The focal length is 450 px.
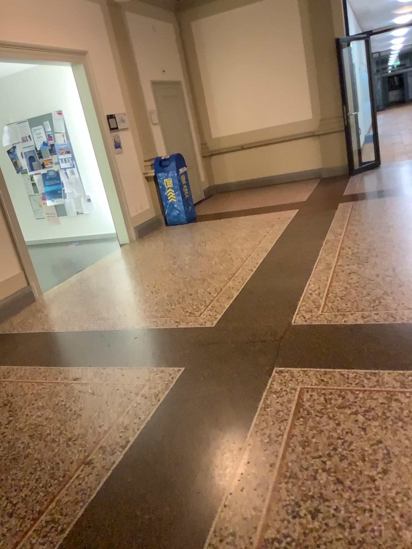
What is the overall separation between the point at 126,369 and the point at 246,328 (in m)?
0.86

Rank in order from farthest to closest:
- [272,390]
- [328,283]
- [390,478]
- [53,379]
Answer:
[328,283]
[53,379]
[272,390]
[390,478]

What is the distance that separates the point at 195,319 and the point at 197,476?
1662 millimetres

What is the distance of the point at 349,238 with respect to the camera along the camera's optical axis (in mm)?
4625

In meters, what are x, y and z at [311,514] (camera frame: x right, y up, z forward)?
(0.38, -0.88, 1.63)

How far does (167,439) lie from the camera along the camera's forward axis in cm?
219

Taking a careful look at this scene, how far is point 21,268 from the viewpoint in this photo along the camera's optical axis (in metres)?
4.74

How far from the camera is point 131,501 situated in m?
1.85

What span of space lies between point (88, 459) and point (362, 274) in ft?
8.16

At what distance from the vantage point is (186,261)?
4961mm

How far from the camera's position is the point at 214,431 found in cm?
217

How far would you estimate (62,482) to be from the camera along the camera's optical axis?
6.76 ft

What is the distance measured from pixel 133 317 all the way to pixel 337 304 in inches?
65.3

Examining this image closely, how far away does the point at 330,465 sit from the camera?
183 cm

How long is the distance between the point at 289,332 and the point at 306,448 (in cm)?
108

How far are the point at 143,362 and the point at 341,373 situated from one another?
1285mm

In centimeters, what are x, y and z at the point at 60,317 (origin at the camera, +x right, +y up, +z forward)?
(-132, -45, 415)

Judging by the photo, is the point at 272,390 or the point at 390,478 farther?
the point at 272,390

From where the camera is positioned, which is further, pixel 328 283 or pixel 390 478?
pixel 328 283

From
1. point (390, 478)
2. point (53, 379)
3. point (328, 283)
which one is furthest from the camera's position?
point (328, 283)

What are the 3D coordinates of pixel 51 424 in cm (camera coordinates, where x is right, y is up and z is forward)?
(-85, -86, 251)

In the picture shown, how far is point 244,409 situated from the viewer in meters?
2.29

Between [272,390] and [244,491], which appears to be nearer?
[244,491]
